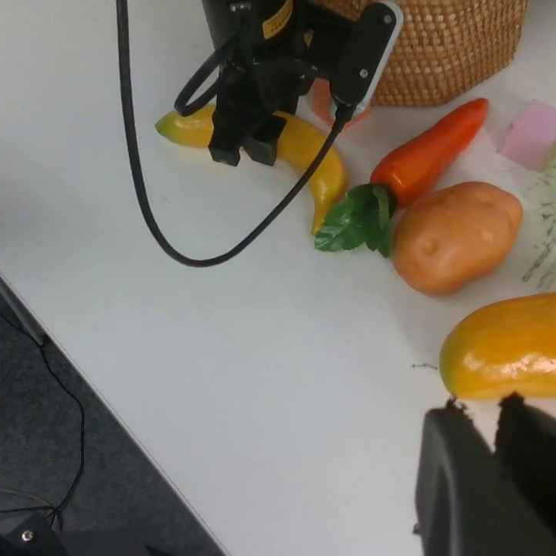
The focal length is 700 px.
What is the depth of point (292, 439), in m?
0.462
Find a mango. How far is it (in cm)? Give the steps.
Location: (538, 344)
Edges: (536, 294), (540, 397)
Size in pixels = √((540 − 536)² + (397 − 294)²) = 103 px
Physical size ≈ 6.3 cm
Depth = focal length × physical size / size in pixels = 700 × 6.3 / 103 = 42.8 cm
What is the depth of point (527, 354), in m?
0.417
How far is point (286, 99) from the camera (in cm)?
52.4
